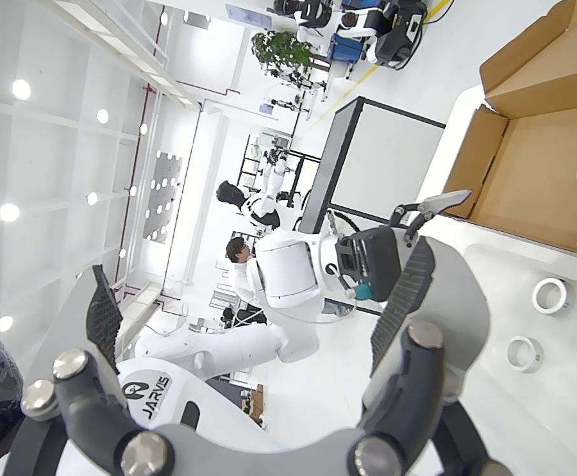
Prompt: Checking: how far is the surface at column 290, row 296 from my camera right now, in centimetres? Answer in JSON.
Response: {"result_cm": 42.7}

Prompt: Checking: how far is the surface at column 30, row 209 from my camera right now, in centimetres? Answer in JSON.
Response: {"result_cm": 356.9}

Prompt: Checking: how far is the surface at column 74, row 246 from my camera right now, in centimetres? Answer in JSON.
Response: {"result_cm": 455.5}

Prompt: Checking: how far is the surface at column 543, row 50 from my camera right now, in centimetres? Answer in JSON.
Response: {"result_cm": 58.3}

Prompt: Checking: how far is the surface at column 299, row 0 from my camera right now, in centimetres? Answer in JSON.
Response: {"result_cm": 354.1}

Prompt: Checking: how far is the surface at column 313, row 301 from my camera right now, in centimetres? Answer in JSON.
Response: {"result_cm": 43.7}

